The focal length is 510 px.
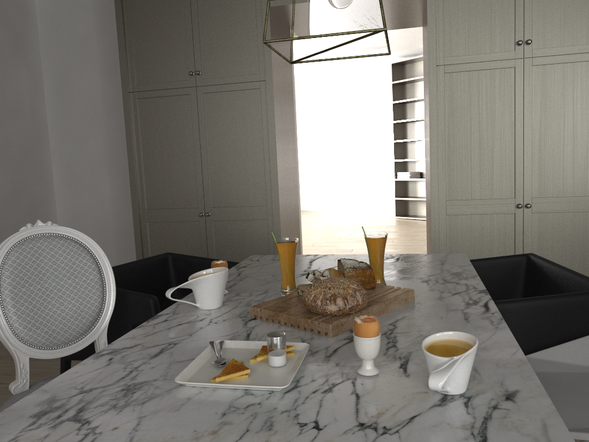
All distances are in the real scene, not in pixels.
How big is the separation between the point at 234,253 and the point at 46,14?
2520mm

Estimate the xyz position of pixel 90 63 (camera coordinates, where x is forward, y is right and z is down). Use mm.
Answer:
(4038, -1614, -1245)

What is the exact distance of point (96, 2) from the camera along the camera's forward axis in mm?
3962

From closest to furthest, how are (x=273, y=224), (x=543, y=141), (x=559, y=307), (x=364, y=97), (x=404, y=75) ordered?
(x=559, y=307)
(x=543, y=141)
(x=273, y=224)
(x=404, y=75)
(x=364, y=97)

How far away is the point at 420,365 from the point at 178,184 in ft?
9.05

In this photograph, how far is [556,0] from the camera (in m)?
2.83

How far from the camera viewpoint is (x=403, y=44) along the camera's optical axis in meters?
6.93

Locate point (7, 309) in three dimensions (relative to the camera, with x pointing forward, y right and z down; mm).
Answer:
(1402, -790, 243)

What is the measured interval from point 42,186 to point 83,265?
294cm

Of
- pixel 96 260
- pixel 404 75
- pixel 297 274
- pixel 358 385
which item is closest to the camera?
pixel 358 385

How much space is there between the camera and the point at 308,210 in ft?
33.3

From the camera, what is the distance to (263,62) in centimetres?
322

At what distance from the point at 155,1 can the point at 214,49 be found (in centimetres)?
52

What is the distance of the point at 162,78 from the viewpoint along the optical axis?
3.39 meters

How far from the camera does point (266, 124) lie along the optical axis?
3262mm

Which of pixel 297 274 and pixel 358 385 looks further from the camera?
pixel 297 274

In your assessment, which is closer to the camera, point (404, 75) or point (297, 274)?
point (297, 274)

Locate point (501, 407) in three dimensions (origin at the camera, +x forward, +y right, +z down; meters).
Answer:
(0.77, 0.31, 0.28)

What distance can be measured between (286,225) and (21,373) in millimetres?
2188

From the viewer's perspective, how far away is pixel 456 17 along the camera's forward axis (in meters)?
2.95

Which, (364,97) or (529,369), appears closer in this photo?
(529,369)

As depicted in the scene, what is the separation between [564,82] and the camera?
287 cm

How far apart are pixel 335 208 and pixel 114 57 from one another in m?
6.04
